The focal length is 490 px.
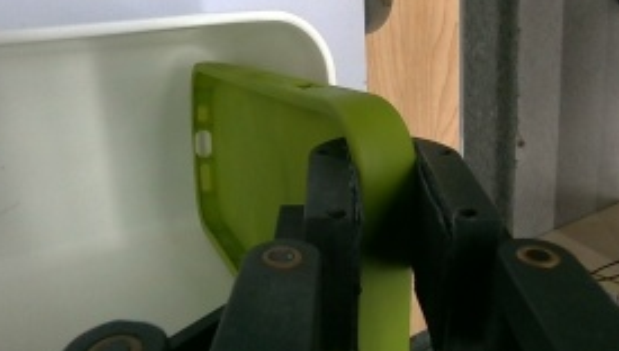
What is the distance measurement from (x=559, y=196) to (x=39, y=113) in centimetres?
159.8

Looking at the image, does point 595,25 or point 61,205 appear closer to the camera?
point 61,205

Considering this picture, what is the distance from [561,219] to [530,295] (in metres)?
1.68

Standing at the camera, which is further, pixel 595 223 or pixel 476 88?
pixel 595 223

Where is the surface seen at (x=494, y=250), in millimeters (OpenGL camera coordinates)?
(28, -11, -74)

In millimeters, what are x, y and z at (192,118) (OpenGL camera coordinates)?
(-54, 27, -228)

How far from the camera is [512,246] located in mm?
71

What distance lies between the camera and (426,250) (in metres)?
0.08

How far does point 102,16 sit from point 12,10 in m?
0.03

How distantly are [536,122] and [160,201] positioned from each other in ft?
4.55

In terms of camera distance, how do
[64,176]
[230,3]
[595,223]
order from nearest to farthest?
1. [64,176]
2. [230,3]
3. [595,223]

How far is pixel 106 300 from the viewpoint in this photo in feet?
0.72

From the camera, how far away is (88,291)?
8.62 inches

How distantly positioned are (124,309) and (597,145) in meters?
1.71

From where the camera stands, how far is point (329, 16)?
10.20 inches

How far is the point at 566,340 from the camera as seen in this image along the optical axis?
0.176 feet

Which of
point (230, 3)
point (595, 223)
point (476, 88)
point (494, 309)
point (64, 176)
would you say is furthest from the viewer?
point (595, 223)

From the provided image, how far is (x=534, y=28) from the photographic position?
131.3cm

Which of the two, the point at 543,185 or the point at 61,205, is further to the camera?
the point at 543,185

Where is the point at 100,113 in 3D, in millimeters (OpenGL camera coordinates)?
(-88, 26, -211)

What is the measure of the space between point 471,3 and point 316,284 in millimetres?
1269

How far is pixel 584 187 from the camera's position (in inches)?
62.00

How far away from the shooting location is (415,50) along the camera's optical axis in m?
0.32
